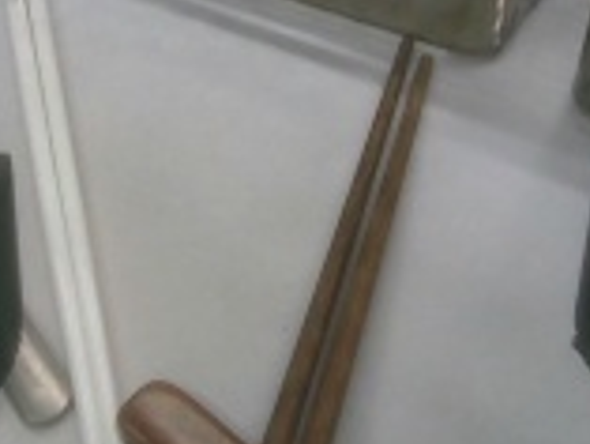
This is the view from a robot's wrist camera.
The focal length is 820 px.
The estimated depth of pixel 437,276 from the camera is 21.1 cm.
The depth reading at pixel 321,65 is 26.6 cm.
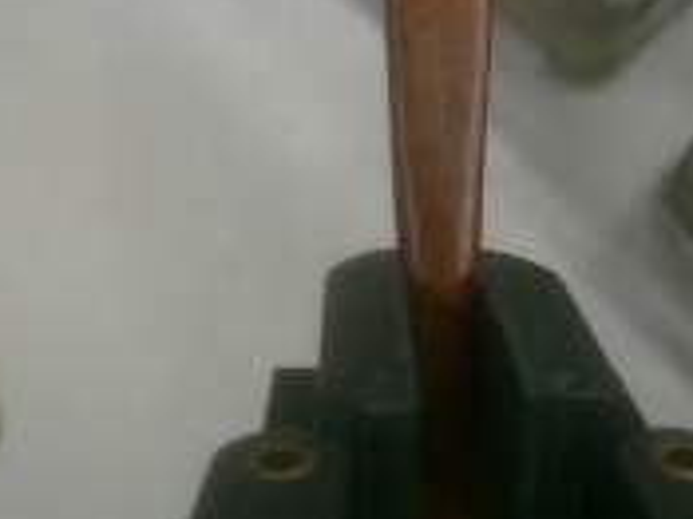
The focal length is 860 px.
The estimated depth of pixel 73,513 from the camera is 18.5 cm.
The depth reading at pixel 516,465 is 7.6 cm.
